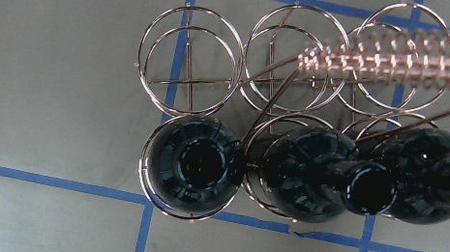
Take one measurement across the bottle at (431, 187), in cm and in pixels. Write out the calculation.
Actual span ≈ 6.6 cm
Endpoints: (425, 128), (435, 222)
Span in the image = √((435 - 425)² + (222 - 128)²) = 95 px
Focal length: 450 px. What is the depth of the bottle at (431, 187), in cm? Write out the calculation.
Depth = focal length × actual span / span in the image = 450 × 6.6 / 95 = 31.3 cm
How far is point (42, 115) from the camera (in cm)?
47.8
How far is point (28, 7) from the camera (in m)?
0.471
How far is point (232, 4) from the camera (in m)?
0.470
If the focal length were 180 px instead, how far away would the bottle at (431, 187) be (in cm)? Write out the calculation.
Depth = focal length × actual span / span in the image = 180 × 6.6 / 95 = 12.5 cm
